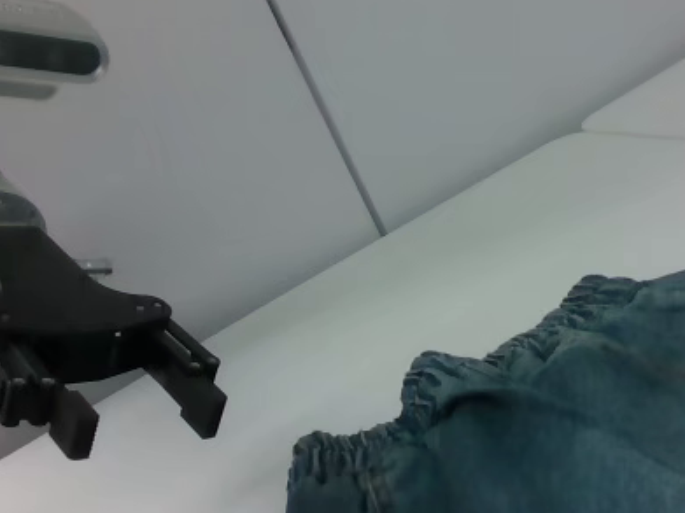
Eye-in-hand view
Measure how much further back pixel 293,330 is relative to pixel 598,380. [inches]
13.2 inches
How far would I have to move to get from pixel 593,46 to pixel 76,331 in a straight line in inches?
25.5 inches
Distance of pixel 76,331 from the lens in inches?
18.5 inches
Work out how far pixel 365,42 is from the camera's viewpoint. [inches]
35.5 inches
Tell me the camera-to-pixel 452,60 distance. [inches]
36.6 inches
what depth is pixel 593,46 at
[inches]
38.1 inches
